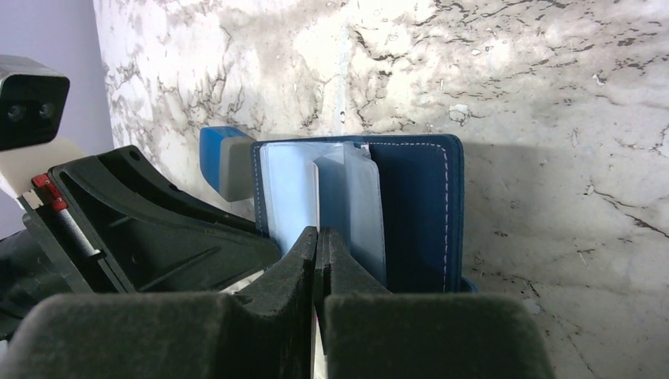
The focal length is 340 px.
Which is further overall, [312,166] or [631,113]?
[312,166]

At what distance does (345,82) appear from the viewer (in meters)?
0.164

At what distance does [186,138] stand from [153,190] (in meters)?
0.124

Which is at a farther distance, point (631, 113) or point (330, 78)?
point (330, 78)

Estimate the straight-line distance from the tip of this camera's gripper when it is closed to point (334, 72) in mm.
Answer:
79

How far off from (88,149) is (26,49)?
6.15 inches

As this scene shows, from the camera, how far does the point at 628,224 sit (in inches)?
3.78

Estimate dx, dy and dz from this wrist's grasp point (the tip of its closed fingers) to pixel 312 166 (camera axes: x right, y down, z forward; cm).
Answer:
(-0.4, -3.0, 0.7)

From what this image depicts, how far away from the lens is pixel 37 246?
0.616 ft

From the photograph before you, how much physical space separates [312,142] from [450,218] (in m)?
0.080

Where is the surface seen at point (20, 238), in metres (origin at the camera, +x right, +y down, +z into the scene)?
(-0.181, 0.027, 0.193)

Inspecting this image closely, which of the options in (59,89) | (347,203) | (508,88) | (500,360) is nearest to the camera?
(500,360)

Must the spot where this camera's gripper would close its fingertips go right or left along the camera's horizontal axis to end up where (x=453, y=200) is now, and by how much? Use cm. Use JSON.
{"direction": "right", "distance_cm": 4.4}

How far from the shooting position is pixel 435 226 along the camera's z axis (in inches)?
4.54

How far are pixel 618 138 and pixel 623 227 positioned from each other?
25 mm

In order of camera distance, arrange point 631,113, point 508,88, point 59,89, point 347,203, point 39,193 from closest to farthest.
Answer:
point 631,113
point 508,88
point 347,203
point 39,193
point 59,89

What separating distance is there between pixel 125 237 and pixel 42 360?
172 millimetres

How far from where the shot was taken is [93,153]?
563 millimetres

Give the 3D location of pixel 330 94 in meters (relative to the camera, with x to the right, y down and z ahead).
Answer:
(-0.003, -0.049, 0.173)

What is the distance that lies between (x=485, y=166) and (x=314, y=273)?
7.3 centimetres

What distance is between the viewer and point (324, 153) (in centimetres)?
15.2

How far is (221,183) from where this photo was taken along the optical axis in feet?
0.757

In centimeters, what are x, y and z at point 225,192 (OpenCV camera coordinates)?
(-7.5, 0.0, 22.9)

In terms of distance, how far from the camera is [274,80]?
0.204m

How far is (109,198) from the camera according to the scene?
0.170m

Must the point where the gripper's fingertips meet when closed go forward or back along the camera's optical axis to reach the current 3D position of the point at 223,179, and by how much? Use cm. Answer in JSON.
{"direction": "forward", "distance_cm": 7.7}
